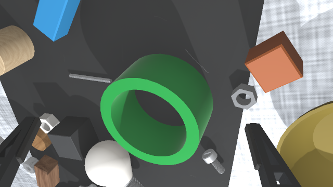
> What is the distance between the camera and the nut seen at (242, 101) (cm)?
The nut seen at (242, 101) sits about 24.3 cm away.
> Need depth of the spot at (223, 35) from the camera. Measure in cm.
22.2 cm, roughly.
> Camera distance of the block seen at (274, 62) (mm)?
That's 188 mm.
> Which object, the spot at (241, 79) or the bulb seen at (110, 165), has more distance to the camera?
It would be the bulb seen at (110, 165).
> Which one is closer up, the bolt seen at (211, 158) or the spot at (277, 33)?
The spot at (277, 33).
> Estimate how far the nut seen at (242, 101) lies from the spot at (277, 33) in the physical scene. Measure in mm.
Roughly 67 mm in a straight line.
